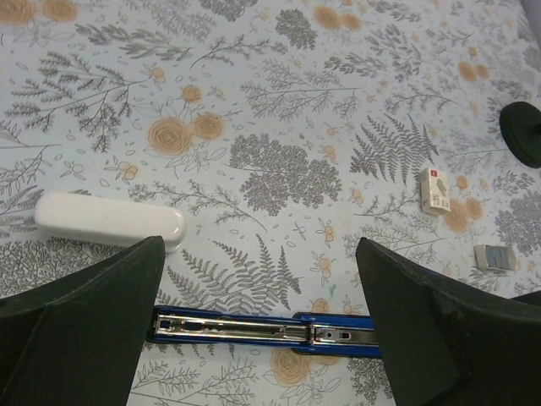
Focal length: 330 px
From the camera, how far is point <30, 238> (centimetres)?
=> 25.3 cm
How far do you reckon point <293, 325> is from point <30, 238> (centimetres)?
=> 22.1 cm
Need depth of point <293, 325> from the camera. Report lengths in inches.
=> 11.0 in
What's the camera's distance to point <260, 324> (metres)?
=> 0.268 m
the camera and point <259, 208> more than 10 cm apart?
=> yes
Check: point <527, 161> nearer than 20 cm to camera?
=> no
